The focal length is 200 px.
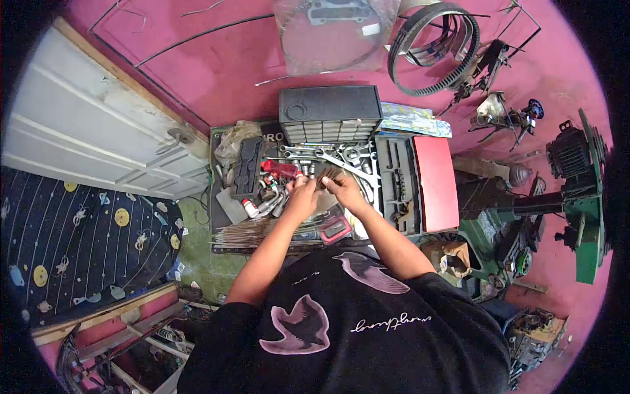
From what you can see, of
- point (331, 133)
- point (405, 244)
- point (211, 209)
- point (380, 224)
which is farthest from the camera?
point (211, 209)

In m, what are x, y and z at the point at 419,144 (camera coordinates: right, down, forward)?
(0.428, -0.210, 0.688)

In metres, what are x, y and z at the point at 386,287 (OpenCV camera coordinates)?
(0.137, 0.159, 0.317)

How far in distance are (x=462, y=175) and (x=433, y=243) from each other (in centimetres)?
57.1

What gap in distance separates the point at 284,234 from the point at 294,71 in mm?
384

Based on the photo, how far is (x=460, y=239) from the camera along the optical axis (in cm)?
128.1

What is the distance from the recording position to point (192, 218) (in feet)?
4.824

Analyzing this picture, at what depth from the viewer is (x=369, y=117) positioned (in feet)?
1.746

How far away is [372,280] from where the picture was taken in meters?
0.340

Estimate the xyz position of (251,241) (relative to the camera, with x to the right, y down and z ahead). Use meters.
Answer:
(-0.206, 0.153, 0.692)

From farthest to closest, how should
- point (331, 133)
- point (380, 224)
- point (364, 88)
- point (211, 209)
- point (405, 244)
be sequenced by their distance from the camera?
1. point (211, 209)
2. point (331, 133)
3. point (364, 88)
4. point (380, 224)
5. point (405, 244)

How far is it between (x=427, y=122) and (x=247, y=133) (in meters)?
0.696

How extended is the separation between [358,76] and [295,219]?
48.2 centimetres

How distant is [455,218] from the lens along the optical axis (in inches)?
25.95

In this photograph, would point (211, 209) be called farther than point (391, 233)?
Yes

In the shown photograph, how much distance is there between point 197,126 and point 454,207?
1084 millimetres

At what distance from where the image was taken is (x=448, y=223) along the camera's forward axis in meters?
0.666

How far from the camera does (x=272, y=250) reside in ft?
1.525

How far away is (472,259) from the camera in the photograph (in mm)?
1021

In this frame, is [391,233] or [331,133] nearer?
[391,233]

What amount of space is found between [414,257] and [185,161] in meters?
1.079

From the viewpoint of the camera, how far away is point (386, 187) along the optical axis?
0.695 metres

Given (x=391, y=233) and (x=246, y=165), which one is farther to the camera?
(x=246, y=165)
